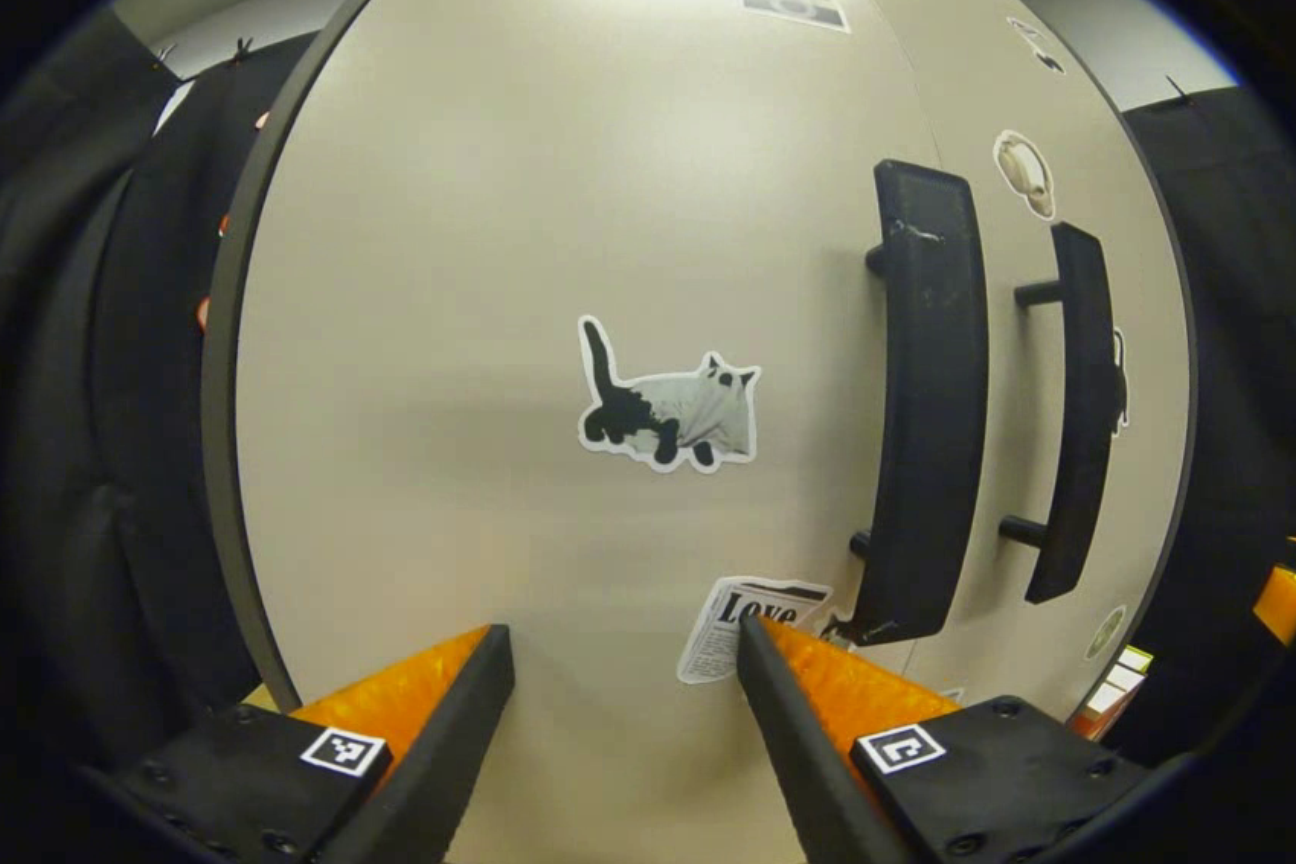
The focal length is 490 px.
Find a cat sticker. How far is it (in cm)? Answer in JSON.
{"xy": [664, 418], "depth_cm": 14.9}
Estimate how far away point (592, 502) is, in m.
0.150
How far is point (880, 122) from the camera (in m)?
0.149
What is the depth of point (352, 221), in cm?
14.7
